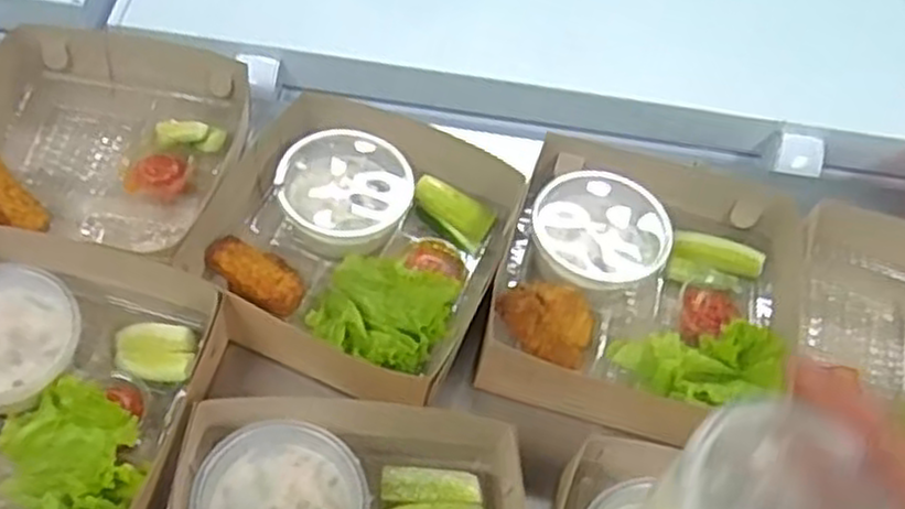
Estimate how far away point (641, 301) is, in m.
0.593
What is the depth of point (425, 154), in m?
0.601
